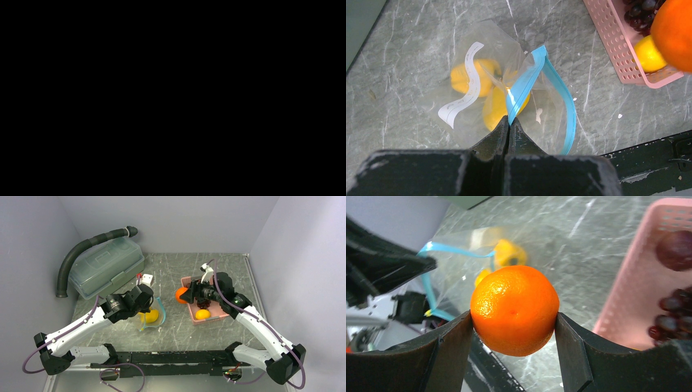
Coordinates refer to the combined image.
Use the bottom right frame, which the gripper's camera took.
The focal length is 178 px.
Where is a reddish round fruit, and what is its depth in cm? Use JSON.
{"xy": [676, 249], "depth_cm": 25.4}
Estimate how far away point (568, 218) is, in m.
0.406
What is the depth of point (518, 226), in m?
0.478
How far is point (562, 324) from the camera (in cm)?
11.3
